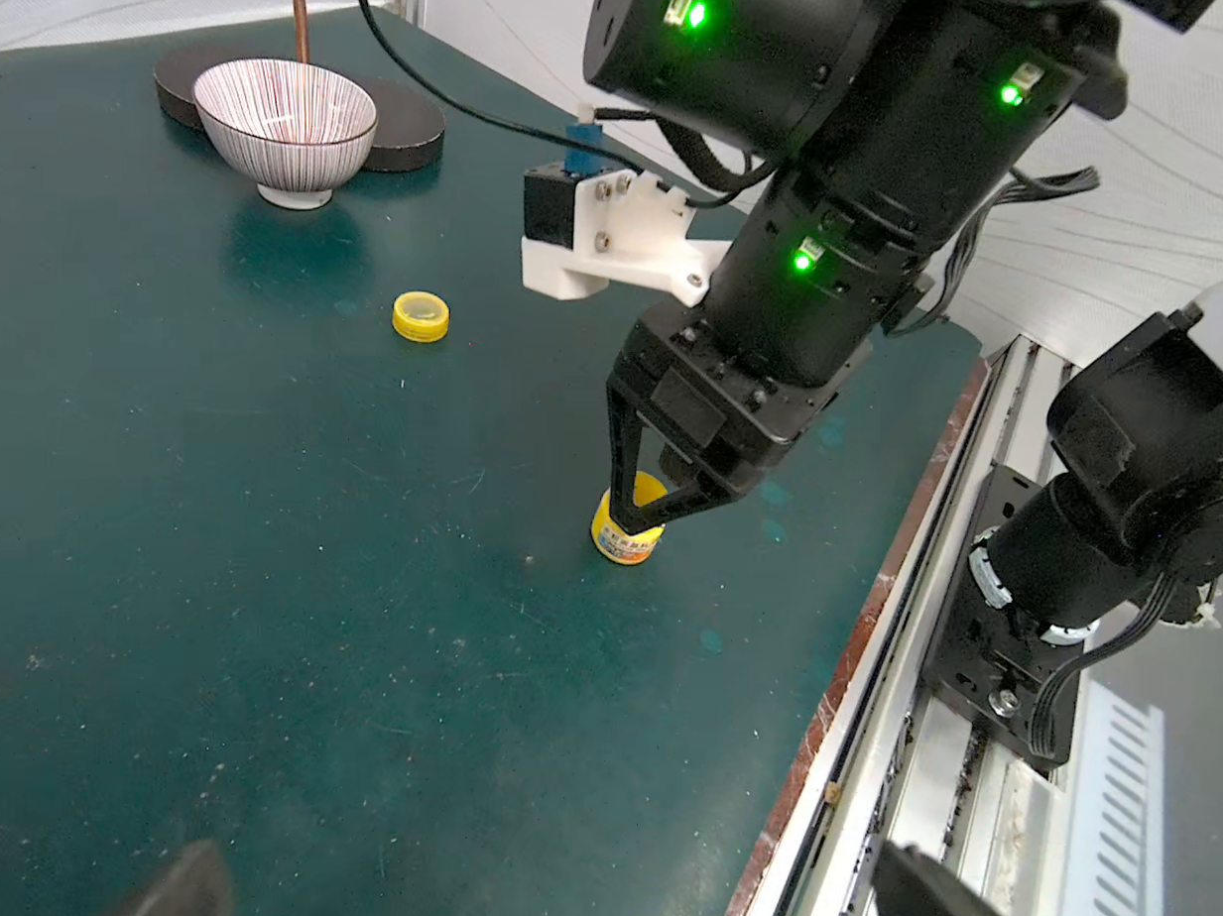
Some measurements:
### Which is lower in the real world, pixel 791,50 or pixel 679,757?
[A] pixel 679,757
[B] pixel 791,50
[A]

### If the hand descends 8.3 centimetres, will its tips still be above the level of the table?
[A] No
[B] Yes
[B]

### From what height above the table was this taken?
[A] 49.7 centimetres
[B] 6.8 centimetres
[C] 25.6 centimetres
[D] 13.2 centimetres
[C]

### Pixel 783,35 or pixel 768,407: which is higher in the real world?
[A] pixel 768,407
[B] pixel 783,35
[B]

